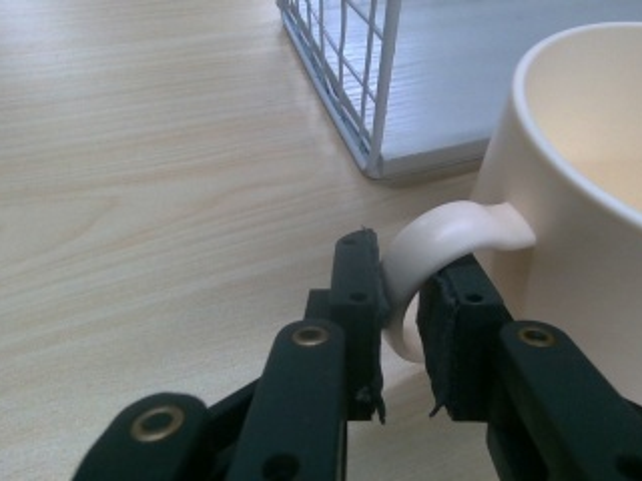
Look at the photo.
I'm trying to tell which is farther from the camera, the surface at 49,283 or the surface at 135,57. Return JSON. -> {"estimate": "surface at 135,57"}
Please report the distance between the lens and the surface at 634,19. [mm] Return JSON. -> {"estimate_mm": 274}
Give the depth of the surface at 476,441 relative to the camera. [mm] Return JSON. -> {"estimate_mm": 131}
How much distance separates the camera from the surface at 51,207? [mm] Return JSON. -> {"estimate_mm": 187}
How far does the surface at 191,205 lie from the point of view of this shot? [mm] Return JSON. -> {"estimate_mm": 189}
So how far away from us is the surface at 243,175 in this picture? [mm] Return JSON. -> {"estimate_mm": 200}
